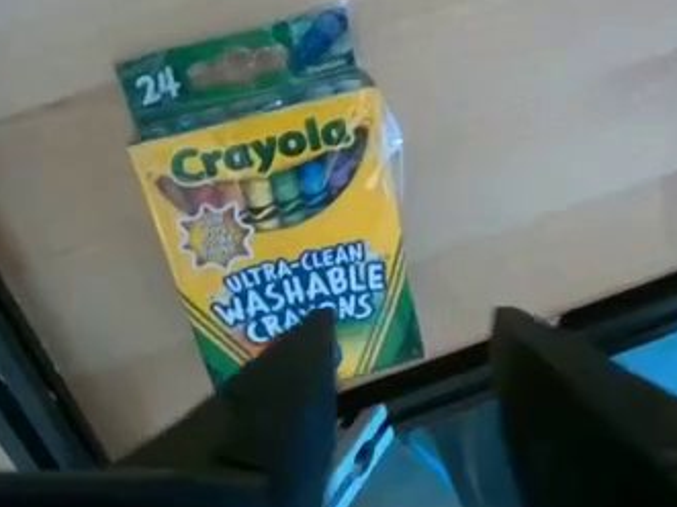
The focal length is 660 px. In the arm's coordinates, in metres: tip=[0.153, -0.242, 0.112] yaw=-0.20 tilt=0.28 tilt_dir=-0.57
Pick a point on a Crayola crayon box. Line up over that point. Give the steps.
Crayola crayon box: pixel (266, 148)
Spot straight below the gripper: (297, 159)
Offset right in the image ≈ -0.008 m
Offset up in the image ≈ 0.004 m
Image right, in the arm's axes = (cos(yaw), sin(yaw)) = (cos(-0.20), sin(-0.20)) = (0.980, -0.199)
Image up, in the arm's axes = (-sin(yaw), cos(yaw)) = (0.199, 0.980)
Move = offset right × image right + offset up × image up = -0.008 × (0.980, -0.199) + 0.004 × (0.199, 0.980) = (-0.007, 0.006) m
Target = tip + move = (0.153, -0.242) + (-0.007, 0.006) = (0.146, -0.236) m
Distance to move = √((-0.007)² + 0.006²) = 0.009 m
Lined up before the move (within 0.02 m)? 0.009 < 0.02, so yes
